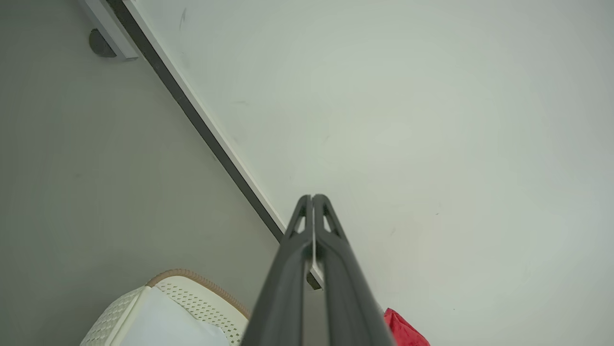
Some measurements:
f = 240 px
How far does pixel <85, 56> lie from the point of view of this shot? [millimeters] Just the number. 501
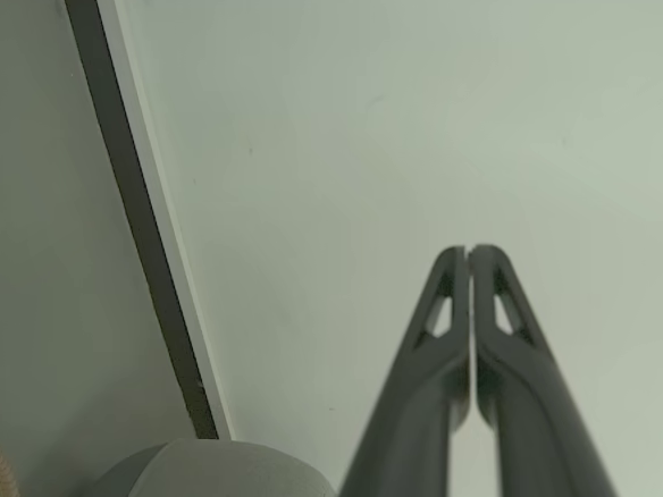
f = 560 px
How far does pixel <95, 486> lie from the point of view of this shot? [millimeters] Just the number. 803
